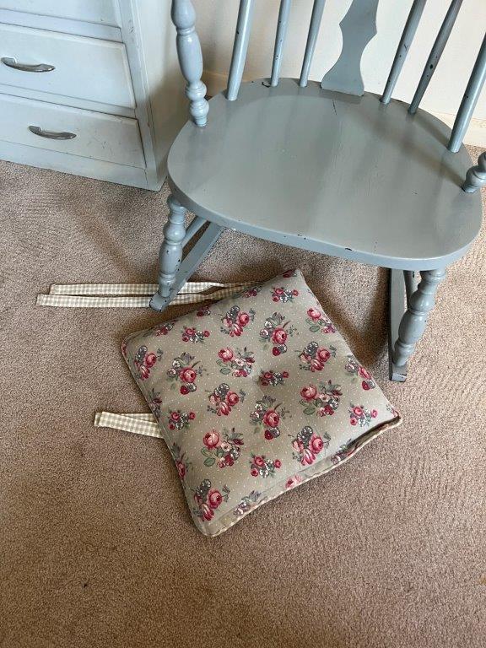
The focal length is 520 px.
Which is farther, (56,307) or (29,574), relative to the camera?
(56,307)

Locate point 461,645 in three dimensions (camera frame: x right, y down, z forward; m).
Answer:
(0.35, 0.51, 0.82)

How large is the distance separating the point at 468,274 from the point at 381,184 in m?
0.49

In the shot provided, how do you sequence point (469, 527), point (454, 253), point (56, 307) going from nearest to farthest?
point (454, 253)
point (469, 527)
point (56, 307)

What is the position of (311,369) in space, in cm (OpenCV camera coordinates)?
(13, 9, 97)

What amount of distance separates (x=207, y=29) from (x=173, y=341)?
79 centimetres

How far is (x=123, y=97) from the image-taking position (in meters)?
1.04

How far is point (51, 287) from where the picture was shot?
3.72 ft

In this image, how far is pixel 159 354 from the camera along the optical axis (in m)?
1.00

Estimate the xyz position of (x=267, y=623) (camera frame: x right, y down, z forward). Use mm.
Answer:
(40, 483, 830)

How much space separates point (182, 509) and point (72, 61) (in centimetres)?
86

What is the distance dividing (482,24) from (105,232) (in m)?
0.94

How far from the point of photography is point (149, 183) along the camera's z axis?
49.2 inches

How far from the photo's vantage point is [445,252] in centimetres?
76

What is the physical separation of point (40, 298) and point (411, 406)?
2.65 ft

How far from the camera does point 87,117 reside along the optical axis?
1.11 metres

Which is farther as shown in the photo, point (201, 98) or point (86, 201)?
point (86, 201)

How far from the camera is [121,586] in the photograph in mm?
846

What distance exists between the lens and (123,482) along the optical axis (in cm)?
93

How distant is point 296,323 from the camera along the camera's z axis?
3.36 feet

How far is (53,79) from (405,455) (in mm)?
1017

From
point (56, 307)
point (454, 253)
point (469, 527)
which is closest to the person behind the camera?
point (454, 253)

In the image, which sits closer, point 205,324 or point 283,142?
point 283,142
